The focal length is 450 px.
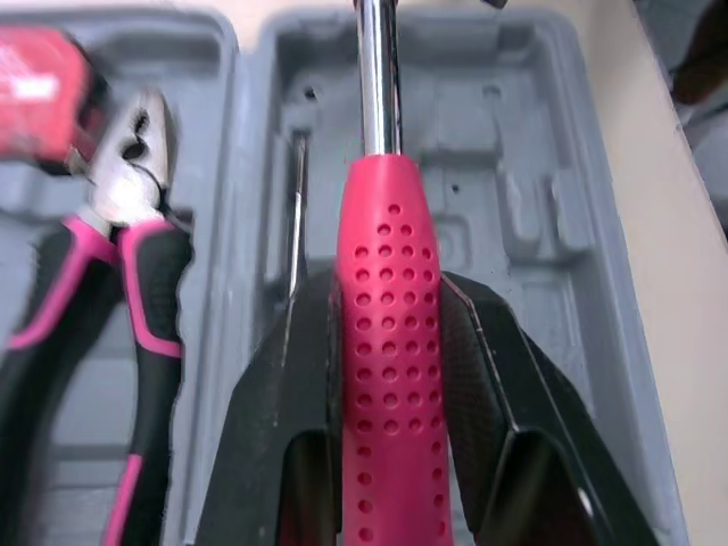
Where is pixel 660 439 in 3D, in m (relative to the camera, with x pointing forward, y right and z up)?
(0.116, 0.078, -0.044)

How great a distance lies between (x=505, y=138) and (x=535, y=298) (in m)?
0.06

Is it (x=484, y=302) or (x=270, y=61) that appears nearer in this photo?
(x=484, y=302)

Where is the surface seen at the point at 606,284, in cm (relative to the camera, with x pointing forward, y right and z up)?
(13.3, 7.2, -0.4)

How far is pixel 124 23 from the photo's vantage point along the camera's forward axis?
6.82 inches

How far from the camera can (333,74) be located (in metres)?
0.17

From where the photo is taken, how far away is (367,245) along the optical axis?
0.09 meters

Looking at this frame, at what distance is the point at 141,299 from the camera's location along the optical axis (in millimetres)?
134

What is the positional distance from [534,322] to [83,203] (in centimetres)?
15.6

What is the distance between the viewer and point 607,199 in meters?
0.14

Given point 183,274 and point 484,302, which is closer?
point 484,302

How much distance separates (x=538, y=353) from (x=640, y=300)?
0.10 metres

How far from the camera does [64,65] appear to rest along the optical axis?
161mm

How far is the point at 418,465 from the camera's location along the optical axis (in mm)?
83

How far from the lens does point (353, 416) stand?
0.08 m

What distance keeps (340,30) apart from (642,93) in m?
0.12

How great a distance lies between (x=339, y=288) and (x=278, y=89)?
0.350 feet

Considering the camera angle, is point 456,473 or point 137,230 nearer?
point 456,473

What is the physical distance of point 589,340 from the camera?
0.435 ft

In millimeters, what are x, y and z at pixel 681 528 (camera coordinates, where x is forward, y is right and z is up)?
(110, 79, -64)

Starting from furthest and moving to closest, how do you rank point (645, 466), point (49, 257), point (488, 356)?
point (49, 257) → point (645, 466) → point (488, 356)

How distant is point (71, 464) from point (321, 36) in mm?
165

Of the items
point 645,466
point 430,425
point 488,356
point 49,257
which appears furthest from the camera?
point 49,257
